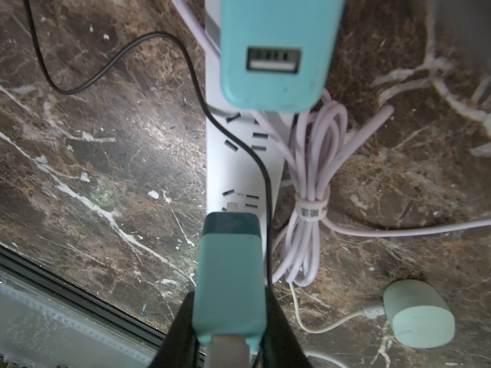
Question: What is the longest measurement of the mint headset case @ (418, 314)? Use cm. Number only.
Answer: 6.0

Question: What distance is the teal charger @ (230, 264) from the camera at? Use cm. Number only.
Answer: 8.0

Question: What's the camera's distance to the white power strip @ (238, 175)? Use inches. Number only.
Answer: 4.6

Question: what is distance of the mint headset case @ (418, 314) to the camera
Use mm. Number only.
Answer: 157

